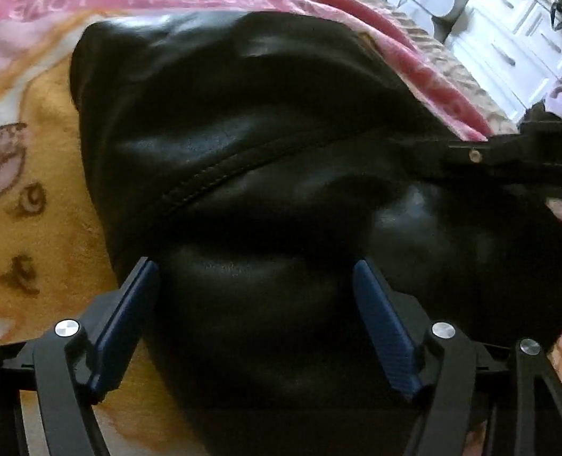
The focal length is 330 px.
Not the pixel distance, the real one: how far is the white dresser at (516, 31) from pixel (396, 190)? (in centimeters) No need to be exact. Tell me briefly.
Measured in 3D, the distance from the white dresser at (516, 31) to pixel (396, 190) is 137 cm.
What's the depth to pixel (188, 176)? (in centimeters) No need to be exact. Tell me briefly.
The z-distance from the camera to pixel (188, 176) is 12 cm.
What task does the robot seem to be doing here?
It seems to be handling a dark, leather-like item lying on a patterned blanket.
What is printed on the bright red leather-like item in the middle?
It's black, not red, and no print is visible.
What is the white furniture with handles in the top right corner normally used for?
Storing clothes or other belongings
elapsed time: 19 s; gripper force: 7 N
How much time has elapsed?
19 s
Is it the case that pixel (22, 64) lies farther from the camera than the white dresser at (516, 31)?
no
